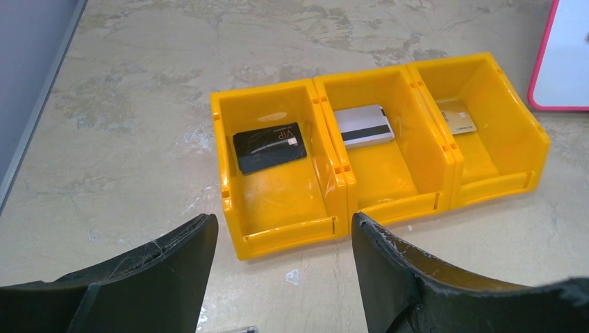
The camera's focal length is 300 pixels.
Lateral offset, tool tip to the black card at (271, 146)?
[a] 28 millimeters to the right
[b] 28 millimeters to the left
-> [b] 28 millimeters to the left
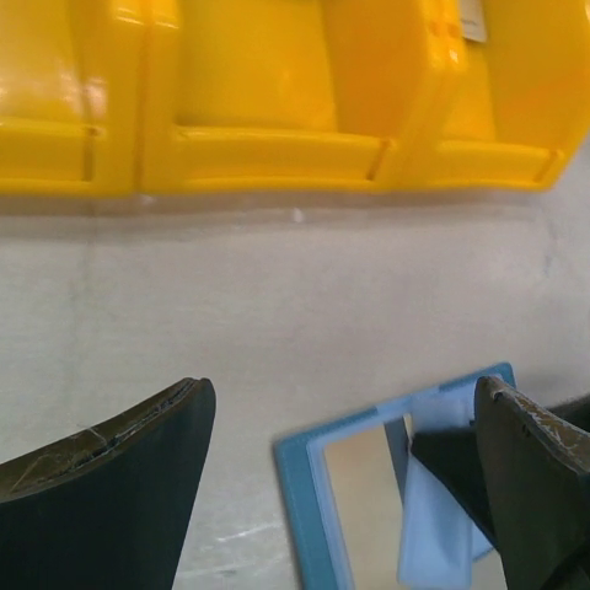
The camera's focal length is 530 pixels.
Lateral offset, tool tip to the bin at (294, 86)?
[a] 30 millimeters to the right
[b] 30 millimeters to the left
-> [b] 30 millimeters to the left
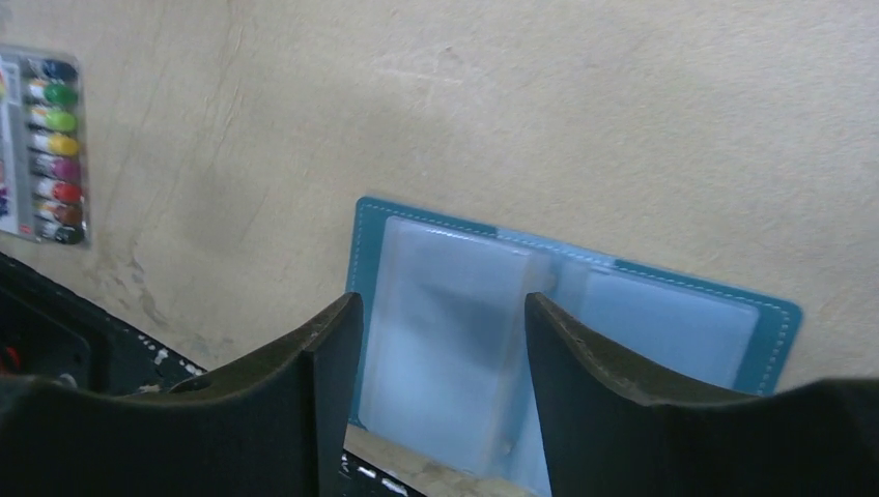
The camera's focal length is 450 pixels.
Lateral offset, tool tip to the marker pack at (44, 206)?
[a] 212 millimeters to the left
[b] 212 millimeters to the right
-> [a] 212 millimeters to the left
